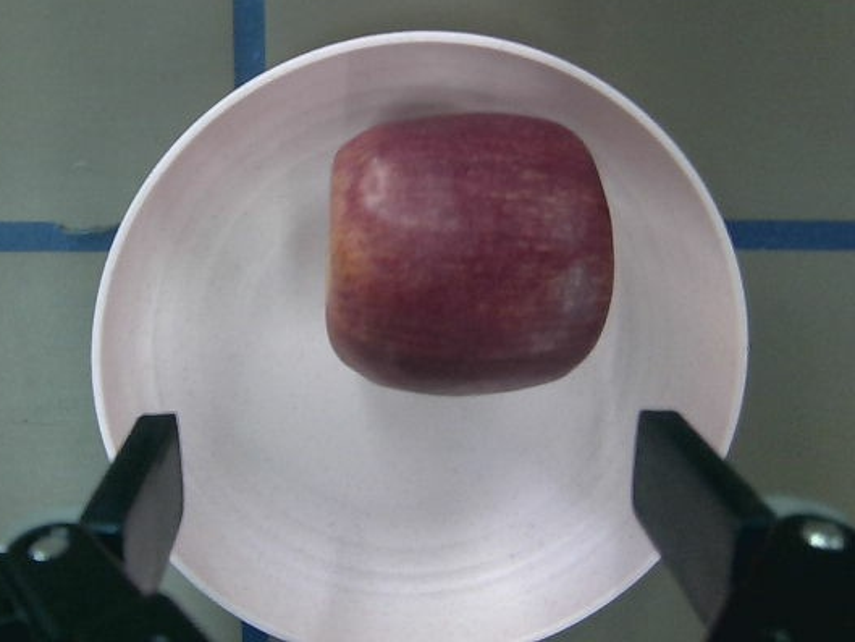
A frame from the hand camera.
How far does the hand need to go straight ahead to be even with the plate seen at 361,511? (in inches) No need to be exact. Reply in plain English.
The fingertips would draw even with the plate seen at 361,511 after a forward move of 3 in.
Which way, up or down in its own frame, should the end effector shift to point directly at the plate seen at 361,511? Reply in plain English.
In the gripper's own frame, pointing straight at the plate seen at 361,511 requires the gripper to move down.
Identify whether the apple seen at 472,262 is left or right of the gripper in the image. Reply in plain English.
Horizontally, the apple seen at 472,262 is offset from the gripper to the right.
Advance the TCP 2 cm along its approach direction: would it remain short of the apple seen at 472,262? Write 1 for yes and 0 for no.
0
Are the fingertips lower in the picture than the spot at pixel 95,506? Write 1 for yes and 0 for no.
0.
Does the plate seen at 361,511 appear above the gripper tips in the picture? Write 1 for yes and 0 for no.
0.
